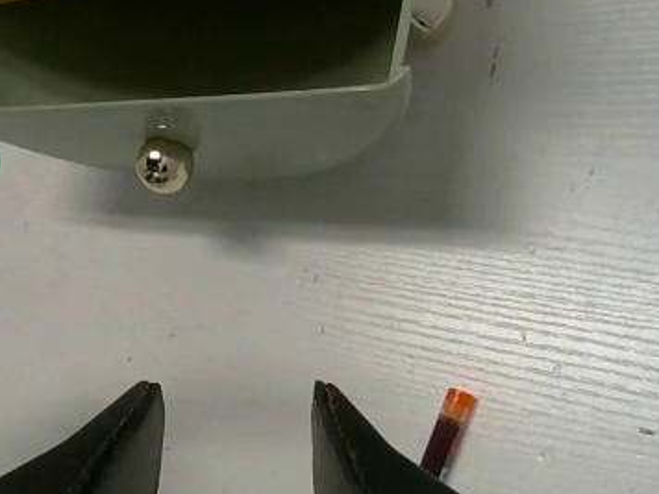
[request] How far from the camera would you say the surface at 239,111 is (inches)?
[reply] roughly 9.7 in
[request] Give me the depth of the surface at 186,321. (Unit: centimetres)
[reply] roughly 33.4 cm
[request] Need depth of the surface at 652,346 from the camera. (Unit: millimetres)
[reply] roughly 251 mm
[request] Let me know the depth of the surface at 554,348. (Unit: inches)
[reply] roughly 10.4 in
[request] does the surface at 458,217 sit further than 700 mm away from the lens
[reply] no
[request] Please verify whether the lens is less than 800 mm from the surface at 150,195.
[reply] yes
